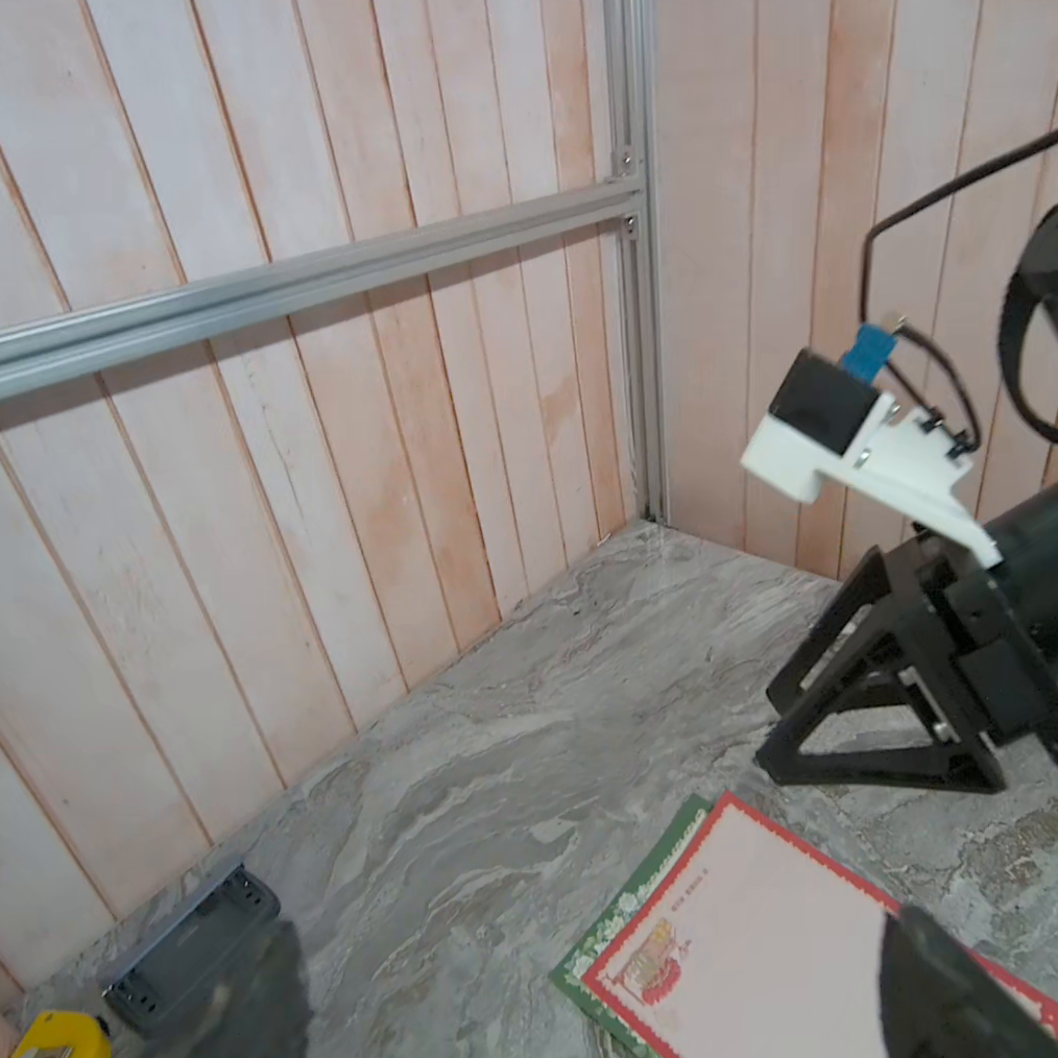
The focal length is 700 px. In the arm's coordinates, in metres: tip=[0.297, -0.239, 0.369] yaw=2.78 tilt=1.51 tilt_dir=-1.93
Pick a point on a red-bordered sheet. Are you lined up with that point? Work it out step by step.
Red-bordered sheet: pixel (758, 972)
Spot straight below the gripper: below the image
Gap right in the image ≈ 0.059 m
Gap up in the image ≈ 0.194 m
Image right, in the arm's axes = (cos(yaw), sin(yaw)) = (cos(2.78), sin(2.78)) = (-0.935, 0.354)
Image up, in the arm's axes = (-sin(yaw), cos(yaw)) = (-0.354, -0.935)
Move = gap right * image right + gap up * image up = 0.059 * (-0.935, 0.354) + 0.194 * (-0.354, -0.935) = (-0.124, -0.161) m
Goal = tip + move = (0.297, -0.239) + (-0.124, -0.161) = (0.173, -0.400) m
Distance to move = sqrt((-0.124)^2 + (-0.161)^2) = 0.203 m
Lined up (within 0.02 m)? 0.203 >= 0.02, so no
